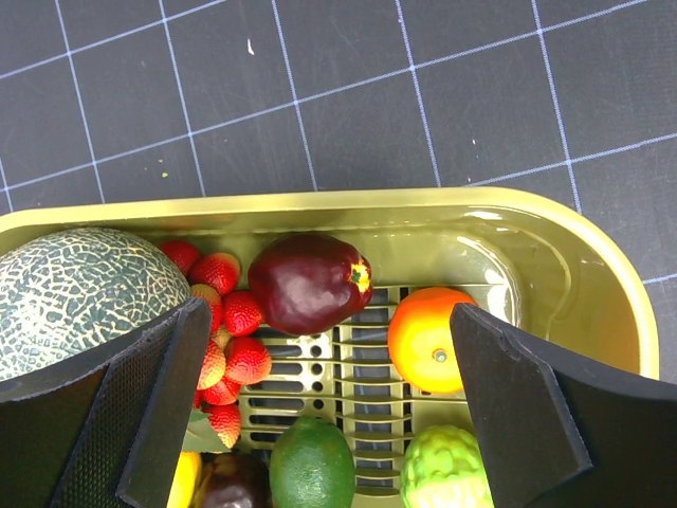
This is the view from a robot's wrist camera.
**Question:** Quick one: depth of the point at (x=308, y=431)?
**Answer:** Approximately 31.6cm.

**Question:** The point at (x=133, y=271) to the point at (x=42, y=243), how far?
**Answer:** Approximately 4.8cm.

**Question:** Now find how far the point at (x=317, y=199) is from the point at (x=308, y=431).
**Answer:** Approximately 19.9cm.

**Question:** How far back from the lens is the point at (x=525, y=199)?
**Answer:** Approximately 18.3cm.

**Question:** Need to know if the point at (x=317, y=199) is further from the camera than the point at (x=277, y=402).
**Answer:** No.

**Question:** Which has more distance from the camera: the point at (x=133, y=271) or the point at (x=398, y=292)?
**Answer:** The point at (x=398, y=292).

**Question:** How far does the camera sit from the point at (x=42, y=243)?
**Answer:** Approximately 21.5cm.

